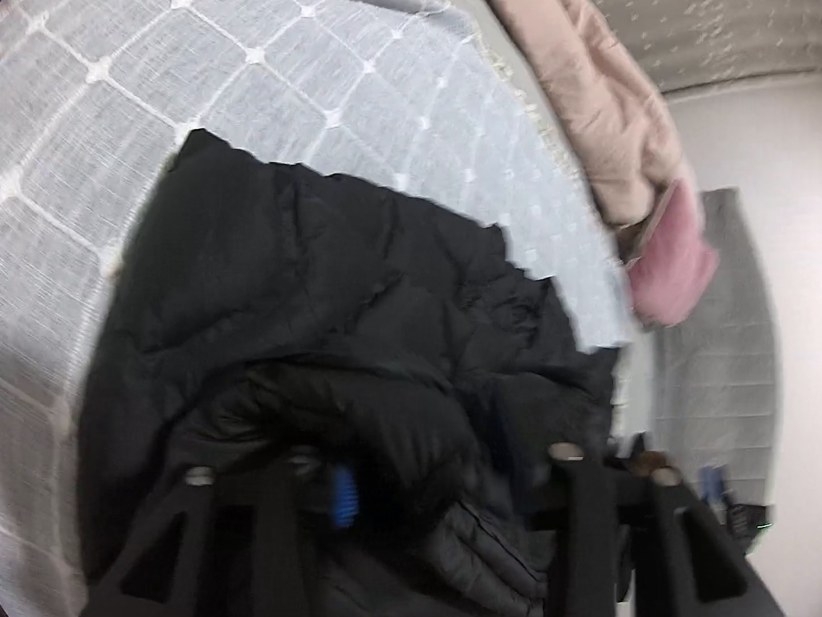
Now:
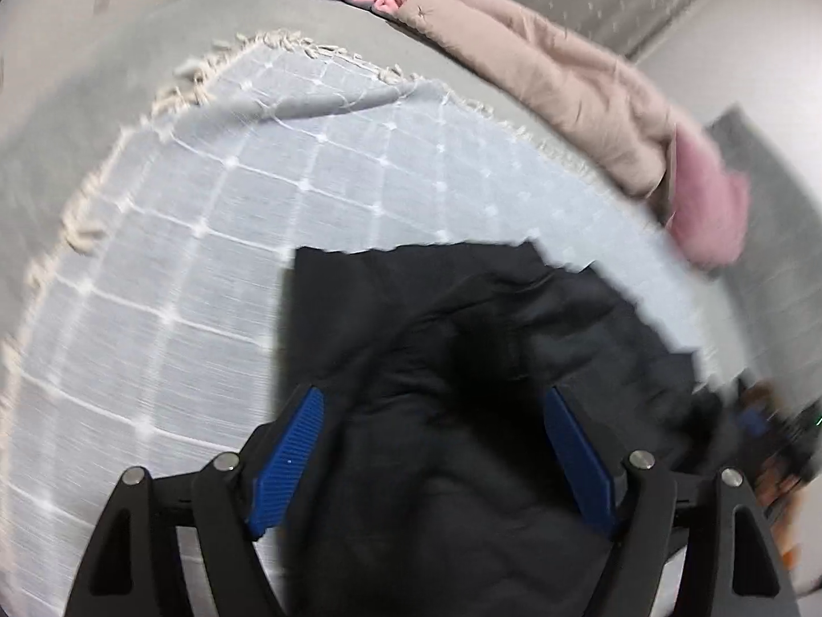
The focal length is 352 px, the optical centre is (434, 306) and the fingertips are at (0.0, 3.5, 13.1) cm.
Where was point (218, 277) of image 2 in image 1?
[86, 144]
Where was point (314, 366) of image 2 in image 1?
[143, 328]
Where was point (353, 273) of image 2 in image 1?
[253, 191]
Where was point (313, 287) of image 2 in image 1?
[190, 194]
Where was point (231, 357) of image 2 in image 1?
[61, 265]
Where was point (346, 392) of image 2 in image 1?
[182, 383]
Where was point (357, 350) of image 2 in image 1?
[216, 318]
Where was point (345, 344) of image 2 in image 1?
[202, 302]
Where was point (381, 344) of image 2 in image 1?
[256, 319]
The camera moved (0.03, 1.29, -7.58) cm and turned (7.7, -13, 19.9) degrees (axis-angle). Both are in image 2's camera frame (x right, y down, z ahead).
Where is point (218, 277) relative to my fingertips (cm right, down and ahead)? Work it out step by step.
Match in image 1: (86, 144)
Lens distortion: too large to triangulate
Depth by eye ≈ 18.8 cm
Right of the camera ≈ -13.4 cm
Down from the camera ≈ -1.8 cm
Offset = (right, down, depth) - fingertips = (-13.4, -1.8, 18.8) - (0.0, 3.5, 13.1) = (-13.4, -5.3, 5.7) cm
If I closed now, would that point be between the fingertips? no
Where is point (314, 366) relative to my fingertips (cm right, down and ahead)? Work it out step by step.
Match in image 1: (143, 328)
Lens distortion: too large to triangulate
Depth by eye ≈ 18.8 cm
Right of the camera ≈ -6.7 cm
Down from the camera ≈ 3.4 cm
Offset = (right, down, depth) - fingertips = (-6.7, 3.4, 18.8) - (0.0, 3.5, 13.1) = (-6.7, -0.1, 5.7) cm
If I closed now, would that point be between the fingertips? no
